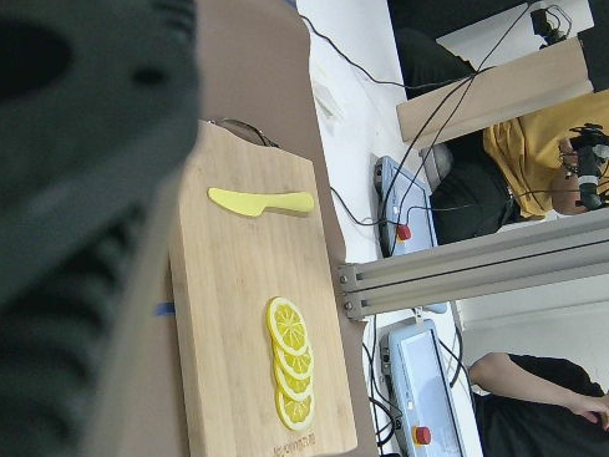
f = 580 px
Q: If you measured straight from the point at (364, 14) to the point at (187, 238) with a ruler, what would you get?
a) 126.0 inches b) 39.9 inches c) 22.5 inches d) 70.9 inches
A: b
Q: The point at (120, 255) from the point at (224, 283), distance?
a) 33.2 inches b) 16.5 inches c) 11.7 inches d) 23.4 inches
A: b
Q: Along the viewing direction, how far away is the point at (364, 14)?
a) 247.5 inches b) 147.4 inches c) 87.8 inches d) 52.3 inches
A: d
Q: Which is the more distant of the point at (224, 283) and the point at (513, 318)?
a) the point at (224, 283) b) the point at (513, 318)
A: b
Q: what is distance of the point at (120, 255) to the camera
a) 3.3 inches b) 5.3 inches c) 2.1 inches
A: a
